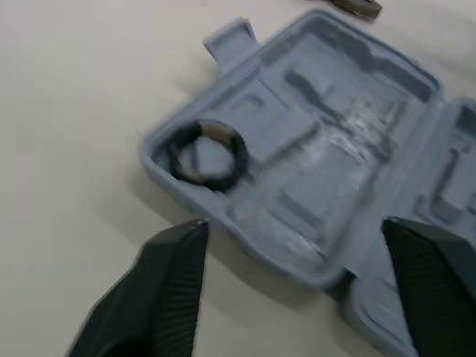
Splitting the image down the middle, would the right piece hold more or less of the tool case at pixel 357,142 than the left piece?
[A] more [B] less
=> [A]
If the image were cropped to keep only x >= width / 2, would the tool case at pixel 357,142 be cut out?
[A] no [B] yes
=> [A]
